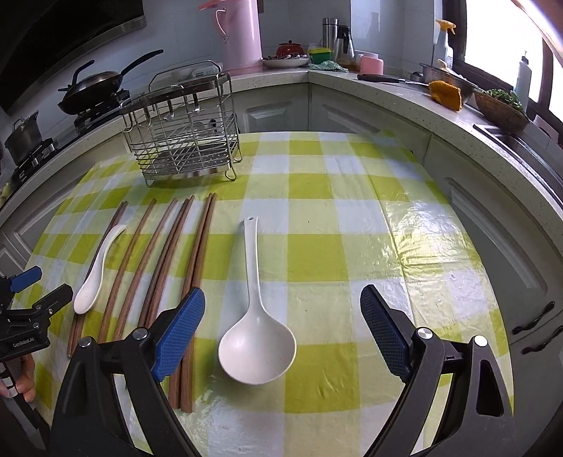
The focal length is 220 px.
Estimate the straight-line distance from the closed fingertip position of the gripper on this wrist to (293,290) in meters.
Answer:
0.061

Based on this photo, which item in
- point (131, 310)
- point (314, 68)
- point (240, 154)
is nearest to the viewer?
point (131, 310)

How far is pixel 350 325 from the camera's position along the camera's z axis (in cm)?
16.3

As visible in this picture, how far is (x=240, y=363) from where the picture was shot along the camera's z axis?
0.129 meters

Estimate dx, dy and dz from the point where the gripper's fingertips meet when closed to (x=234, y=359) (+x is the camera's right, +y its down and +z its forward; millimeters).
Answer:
(-35, 53, 3)

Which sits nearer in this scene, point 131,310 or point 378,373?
point 378,373

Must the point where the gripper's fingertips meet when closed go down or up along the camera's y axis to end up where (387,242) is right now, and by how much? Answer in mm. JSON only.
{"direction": "up", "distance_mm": 25}

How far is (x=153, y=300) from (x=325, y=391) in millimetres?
170

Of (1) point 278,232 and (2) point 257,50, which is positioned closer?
(1) point 278,232

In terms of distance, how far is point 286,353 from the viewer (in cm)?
13.3

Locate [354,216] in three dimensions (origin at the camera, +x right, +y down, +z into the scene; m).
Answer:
(0.083, -0.019, 0.245)

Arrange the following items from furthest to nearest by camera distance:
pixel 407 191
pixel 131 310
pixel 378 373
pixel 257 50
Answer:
pixel 257 50
pixel 407 191
pixel 131 310
pixel 378 373

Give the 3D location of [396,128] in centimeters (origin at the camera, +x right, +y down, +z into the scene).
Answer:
(25.0, -22.9, 39.3)

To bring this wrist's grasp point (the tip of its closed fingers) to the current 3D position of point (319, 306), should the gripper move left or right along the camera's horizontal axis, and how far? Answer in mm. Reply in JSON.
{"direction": "right", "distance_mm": 30}

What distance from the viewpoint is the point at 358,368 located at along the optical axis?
138 mm

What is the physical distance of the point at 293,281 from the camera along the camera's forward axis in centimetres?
19.3

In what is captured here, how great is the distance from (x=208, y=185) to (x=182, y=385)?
0.842ft

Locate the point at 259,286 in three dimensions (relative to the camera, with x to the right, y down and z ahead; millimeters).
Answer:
(-21, 48, 186)

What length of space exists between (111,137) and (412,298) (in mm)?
724

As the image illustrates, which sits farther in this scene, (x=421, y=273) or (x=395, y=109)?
(x=395, y=109)

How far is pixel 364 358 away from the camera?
0.469ft

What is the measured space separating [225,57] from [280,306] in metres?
0.729

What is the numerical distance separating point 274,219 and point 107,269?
22.2 centimetres

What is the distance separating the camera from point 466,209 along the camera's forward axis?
1.005 feet

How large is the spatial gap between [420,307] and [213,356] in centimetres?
18.8

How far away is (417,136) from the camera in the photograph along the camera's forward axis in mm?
352

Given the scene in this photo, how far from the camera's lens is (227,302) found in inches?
7.11
